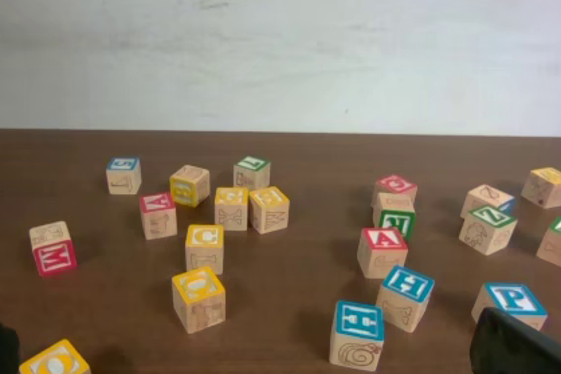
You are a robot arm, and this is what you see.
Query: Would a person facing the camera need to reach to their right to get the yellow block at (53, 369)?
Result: yes
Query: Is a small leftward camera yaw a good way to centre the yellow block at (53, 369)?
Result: yes
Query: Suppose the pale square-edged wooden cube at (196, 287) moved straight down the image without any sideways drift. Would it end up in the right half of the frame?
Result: no
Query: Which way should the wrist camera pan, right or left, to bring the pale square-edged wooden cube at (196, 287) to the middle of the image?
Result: left
